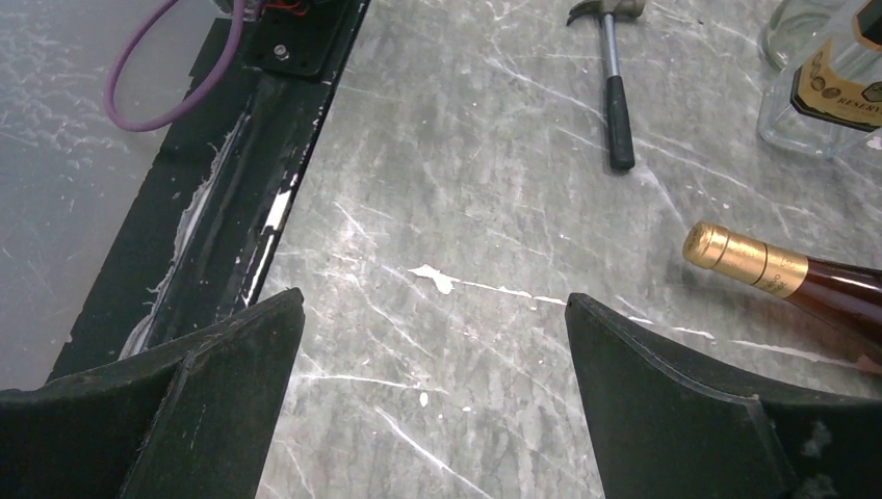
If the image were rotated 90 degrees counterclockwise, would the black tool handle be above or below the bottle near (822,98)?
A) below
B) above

A

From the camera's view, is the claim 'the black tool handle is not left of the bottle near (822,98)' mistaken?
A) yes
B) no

A

